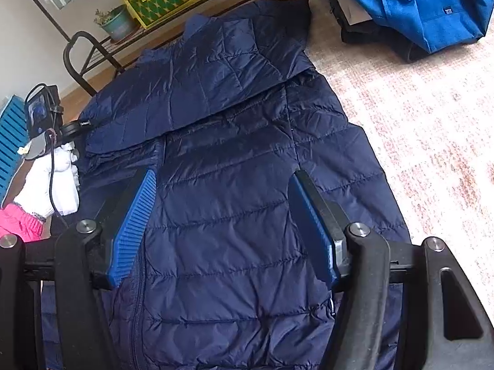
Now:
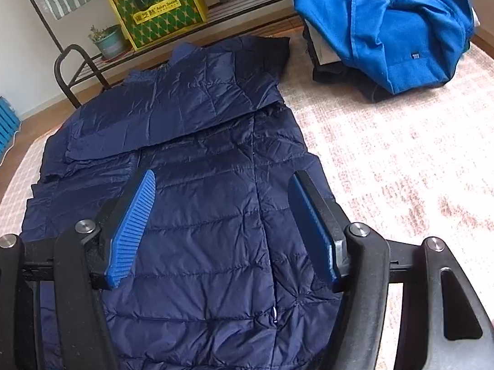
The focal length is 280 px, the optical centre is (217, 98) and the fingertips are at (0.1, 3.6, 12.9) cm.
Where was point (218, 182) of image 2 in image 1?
[257, 165]
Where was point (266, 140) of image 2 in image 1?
[303, 113]
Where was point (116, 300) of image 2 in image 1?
[159, 306]
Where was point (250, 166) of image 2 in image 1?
[291, 144]
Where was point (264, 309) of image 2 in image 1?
[320, 301]
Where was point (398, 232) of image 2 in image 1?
[450, 205]
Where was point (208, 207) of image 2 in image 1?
[250, 195]
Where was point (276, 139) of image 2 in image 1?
[314, 112]
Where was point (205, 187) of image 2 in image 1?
[244, 172]
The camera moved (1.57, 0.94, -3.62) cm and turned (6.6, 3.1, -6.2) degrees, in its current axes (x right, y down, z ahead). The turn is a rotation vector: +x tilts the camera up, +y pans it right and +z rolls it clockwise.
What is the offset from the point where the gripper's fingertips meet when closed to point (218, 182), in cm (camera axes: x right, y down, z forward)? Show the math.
In image 1: (257, 165)
Lens distortion: small
With the camera's turn undone = (257, 165) rotated by (-6.6, -3.1, 6.2) degrees = (233, 203)
Shift in y = 203 - 182 = 21 px
Pixels from centre = 203 - 98 = 105 px
Depth = (focal length * move down - pixels from centre * move ahead) / shift = (280 * 0.94 - 105 * (-3.62)) / 21 = (263.2 - (-380.1)) / 21 = 643.3 / 21 = 30.6 cm
Right of the camera ≈ 0.0 cm
Down from the camera ≈ 9.5 cm
Offset = (right, down, depth) - fingertips = (0.0, 9.5, 30.6) - (0.1, 3.6, 12.9) = (-0.1, 5.9, 17.7) cm
If I closed now, would that point be between the fingertips? no
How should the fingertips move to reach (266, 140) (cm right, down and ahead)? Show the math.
In image 1: (303, 113)
Lens distortion: too large to triangulate
Depth by eye ≈ 34.0 cm
Right of the camera ≈ 6.0 cm
Down from the camera ≈ 5.3 cm
Offset = (right, down, depth) - fingertips = (6.0, 5.3, 34.0) - (0.1, 3.6, 12.9) = (5.9, 1.7, 21.1) cm
If I closed now, would that point be between the fingertips? no
